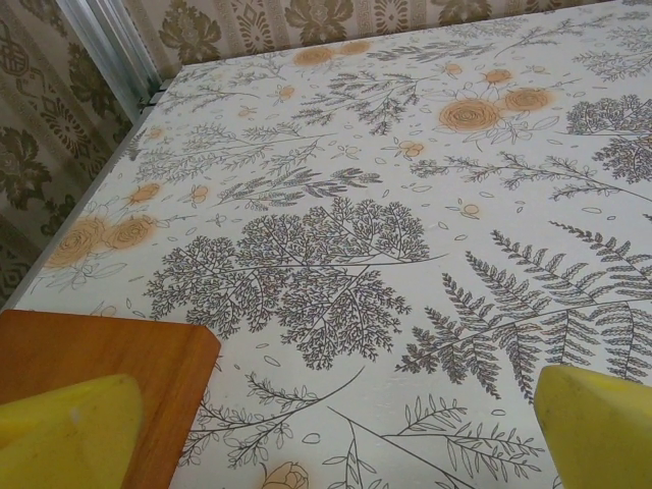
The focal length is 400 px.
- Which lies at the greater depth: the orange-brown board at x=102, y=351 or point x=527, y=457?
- the orange-brown board at x=102, y=351
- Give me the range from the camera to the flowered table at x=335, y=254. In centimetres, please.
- ~21.4 cm
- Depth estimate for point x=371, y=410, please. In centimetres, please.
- ~15.8 cm
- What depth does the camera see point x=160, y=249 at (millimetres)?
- ~243 mm
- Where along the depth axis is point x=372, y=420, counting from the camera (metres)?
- ~0.155 m
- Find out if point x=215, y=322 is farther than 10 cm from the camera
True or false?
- true
